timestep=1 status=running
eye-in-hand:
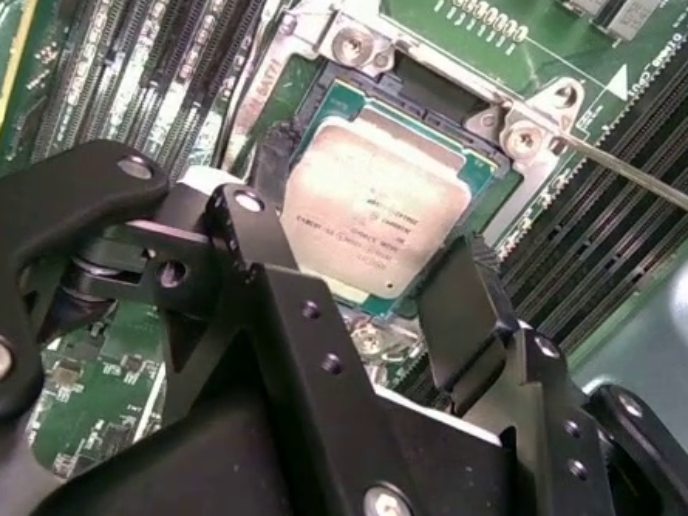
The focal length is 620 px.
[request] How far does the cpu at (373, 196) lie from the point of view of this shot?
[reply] 147 millimetres
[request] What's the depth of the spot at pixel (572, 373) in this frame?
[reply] 193 millimetres
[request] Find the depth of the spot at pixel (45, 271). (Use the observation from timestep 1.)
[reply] 84 millimetres
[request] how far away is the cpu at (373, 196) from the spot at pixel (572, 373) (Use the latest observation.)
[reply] 93 millimetres
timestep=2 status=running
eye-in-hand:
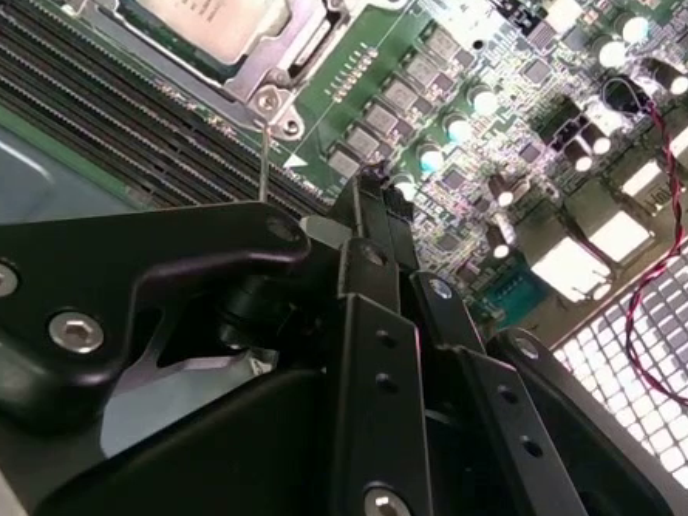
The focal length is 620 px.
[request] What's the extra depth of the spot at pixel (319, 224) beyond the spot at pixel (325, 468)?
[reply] 64 millimetres
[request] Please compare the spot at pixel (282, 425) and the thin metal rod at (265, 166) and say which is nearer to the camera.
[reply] The spot at pixel (282, 425)
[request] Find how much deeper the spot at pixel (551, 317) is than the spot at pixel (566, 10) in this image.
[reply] 52 millimetres
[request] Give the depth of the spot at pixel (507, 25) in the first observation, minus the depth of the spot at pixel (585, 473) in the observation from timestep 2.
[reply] 33 millimetres
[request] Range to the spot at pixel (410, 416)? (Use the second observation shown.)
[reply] 82 millimetres
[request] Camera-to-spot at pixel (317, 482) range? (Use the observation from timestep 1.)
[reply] 65 millimetres
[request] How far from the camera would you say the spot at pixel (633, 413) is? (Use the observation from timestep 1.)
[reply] 116 millimetres
